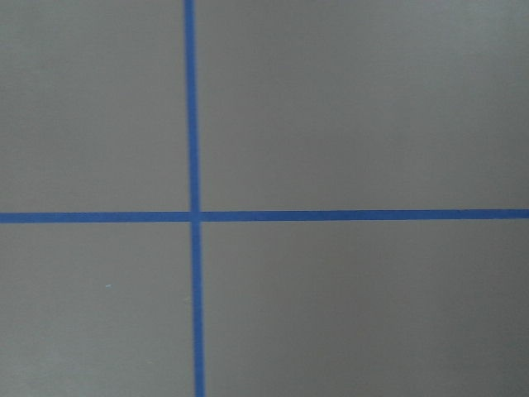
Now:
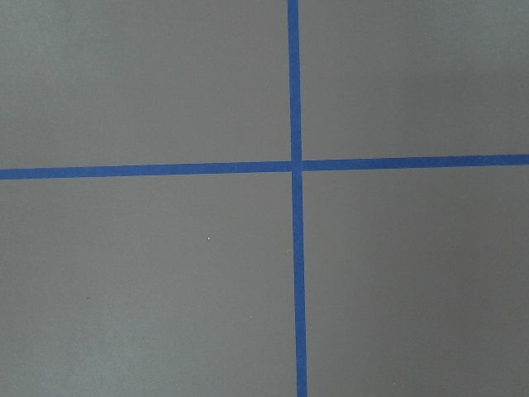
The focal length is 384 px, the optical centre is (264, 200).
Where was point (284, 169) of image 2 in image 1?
[183, 219]
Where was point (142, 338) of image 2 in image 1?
[40, 384]
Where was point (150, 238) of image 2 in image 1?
[49, 285]
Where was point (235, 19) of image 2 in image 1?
[137, 75]
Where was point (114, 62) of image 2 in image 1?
[16, 111]
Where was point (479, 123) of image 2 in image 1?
[366, 180]
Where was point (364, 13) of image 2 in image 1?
[261, 75]
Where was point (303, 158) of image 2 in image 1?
[202, 209]
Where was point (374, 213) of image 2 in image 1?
[269, 262]
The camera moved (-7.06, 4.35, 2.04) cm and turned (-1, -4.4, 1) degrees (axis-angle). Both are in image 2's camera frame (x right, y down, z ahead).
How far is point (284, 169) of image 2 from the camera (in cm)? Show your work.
Same point in image 1: (183, 219)
Lens distortion: small
Without the rotation = (183, 219) rotated by (1, 4.4, -1) degrees = (214, 213)
Parallax in x = 214 - 284 = -70 px
Pixels from centre = 214 - 264 = -50 px
Depth = (focal length * move right - pixels from centre * move ahead) / parallax = (384 * (-7.06) - (-50) * 2.04) / (-70) = (-2711.04 - (-102)) / (-70) = -2609.04 / (-70) = 37.3 cm
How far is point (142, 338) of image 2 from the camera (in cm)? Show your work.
Same point in image 1: (40, 384)
Lens distortion: small
Without the rotation = (40, 384) rotated by (1, 4.4, -1) degrees = (82, 372)
Parallax in x = 82 - 142 = -60 px
Pixels from centre = 82 - 264 = -182 px
Depth = (focal length * move right - pixels from centre * move ahead) / parallax = (384 * (-7.06) - (-182) * 2.04) / (-60) = (-2711.04 - (-371.28)) / (-60) = -2339.76 / (-60) = 39.0 cm
